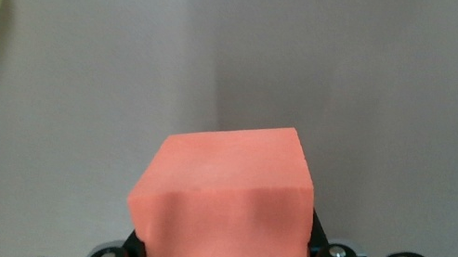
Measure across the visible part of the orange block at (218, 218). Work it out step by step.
Actual size ≈ 5.8 cm
Edges: (132, 218), (312, 218)
Size in the image = 312 - 132 = 180 px
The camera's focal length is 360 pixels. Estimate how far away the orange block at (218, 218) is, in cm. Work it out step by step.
Distance = focal length * actual size / size in the image = 360 * 5.8 / 180 = 11.6 cm
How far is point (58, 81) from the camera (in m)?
0.227
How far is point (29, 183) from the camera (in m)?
0.236
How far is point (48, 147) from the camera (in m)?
0.234
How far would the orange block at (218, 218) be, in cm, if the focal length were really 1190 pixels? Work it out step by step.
Distance = focal length * actual size / size in the image = 1190 * 5.8 / 180 = 38.3 cm
